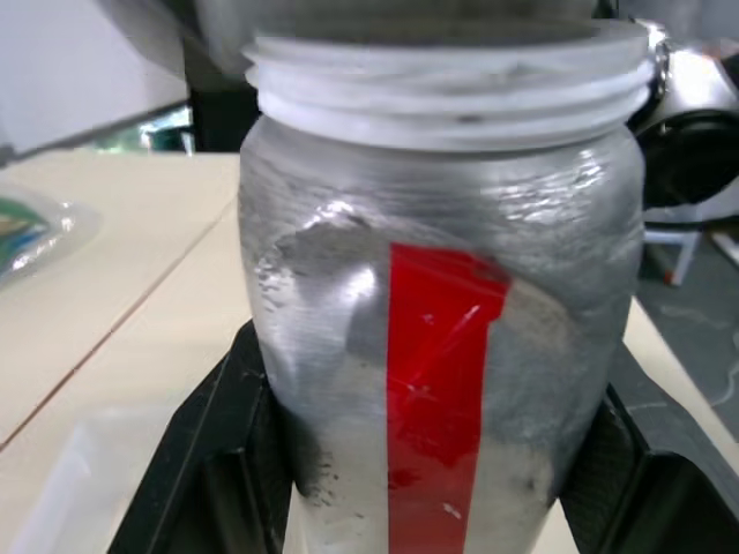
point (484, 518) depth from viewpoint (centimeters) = 6.7
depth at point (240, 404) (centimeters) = 6.2
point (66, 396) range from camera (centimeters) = 26.1
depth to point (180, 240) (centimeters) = 42.2
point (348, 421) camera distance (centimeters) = 6.0
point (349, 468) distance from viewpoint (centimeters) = 6.4
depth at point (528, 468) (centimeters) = 6.3
